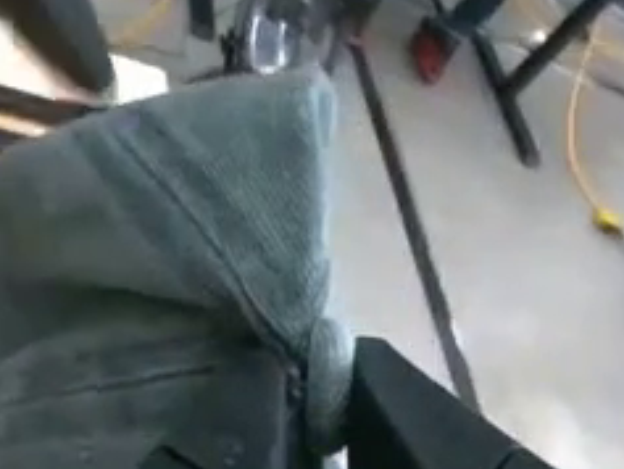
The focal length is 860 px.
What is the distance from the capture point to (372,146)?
2.75m

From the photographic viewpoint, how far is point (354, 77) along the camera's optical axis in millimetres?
2961

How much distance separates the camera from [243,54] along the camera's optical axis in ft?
6.98

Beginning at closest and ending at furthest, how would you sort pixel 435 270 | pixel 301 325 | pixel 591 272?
pixel 301 325
pixel 435 270
pixel 591 272

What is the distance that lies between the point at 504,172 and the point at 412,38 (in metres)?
0.65

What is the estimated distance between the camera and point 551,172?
10.930ft

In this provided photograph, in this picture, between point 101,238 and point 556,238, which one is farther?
point 556,238

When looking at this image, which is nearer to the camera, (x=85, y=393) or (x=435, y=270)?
(x=85, y=393)

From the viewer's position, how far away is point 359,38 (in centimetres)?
314.8

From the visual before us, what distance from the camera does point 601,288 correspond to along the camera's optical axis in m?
3.01

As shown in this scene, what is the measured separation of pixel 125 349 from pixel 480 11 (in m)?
3.20

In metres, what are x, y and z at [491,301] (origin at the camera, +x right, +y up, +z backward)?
(0.524, -0.198, -2.598)

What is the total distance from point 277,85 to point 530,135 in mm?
3347

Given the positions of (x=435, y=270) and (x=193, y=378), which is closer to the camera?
(x=193, y=378)

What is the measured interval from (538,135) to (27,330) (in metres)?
3.49

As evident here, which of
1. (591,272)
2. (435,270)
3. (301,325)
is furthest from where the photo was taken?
(591,272)

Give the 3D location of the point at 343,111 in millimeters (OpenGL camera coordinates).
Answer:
(95, 397, -2781)

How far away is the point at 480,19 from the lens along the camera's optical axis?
3.17m

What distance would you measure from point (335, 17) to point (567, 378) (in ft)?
4.09

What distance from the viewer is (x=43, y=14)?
0.506ft

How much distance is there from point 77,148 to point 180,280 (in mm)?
26

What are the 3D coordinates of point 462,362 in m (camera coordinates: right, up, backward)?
(0.397, -0.343, -2.348)

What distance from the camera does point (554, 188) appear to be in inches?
128.19
